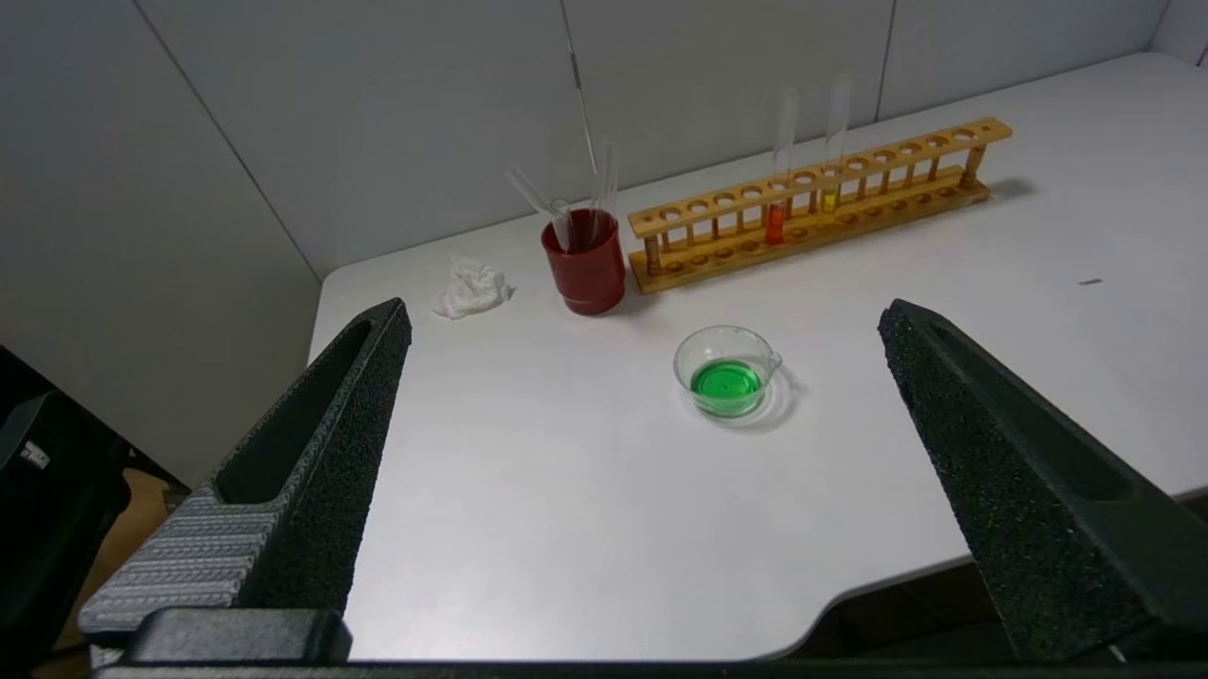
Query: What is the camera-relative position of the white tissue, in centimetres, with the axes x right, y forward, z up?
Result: (-14.0, 70.3, 4.8)
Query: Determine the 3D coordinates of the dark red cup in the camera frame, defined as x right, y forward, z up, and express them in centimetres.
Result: (-0.8, 61.8, 6.4)
